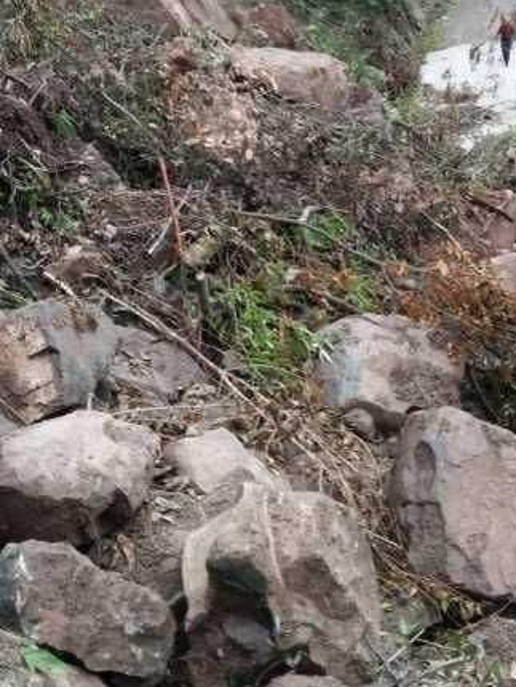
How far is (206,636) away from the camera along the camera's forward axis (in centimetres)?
250

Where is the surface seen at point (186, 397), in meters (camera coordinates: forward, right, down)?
(3.78, -0.24, 0.18)

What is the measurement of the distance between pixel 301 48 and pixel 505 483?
5.22m

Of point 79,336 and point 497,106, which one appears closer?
point 79,336

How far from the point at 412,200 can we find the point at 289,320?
52.0 inches

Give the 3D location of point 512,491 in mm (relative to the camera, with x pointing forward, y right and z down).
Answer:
(3413, 803, 468)

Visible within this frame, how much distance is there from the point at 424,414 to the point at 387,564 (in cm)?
58

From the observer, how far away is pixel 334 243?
16.2 feet

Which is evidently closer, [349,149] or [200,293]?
[200,293]

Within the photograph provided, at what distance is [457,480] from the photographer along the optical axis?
3.38 meters

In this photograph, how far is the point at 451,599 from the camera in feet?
10.3

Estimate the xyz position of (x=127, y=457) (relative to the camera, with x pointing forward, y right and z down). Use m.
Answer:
(2.87, -0.33, 0.29)

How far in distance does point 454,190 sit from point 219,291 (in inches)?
70.8

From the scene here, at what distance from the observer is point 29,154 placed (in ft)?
14.6

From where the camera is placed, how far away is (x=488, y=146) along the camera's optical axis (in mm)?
6311

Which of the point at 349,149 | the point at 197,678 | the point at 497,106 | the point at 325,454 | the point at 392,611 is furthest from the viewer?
the point at 497,106

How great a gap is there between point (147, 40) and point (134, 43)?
17 cm

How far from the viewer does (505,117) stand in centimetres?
778

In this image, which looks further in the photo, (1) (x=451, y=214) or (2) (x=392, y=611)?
(1) (x=451, y=214)

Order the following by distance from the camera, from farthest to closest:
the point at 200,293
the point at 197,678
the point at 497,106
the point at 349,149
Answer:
the point at 497,106, the point at 349,149, the point at 200,293, the point at 197,678

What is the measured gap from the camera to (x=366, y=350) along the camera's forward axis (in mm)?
4073

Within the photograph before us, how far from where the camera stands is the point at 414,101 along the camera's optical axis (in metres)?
7.04

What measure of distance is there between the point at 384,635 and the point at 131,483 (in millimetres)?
761
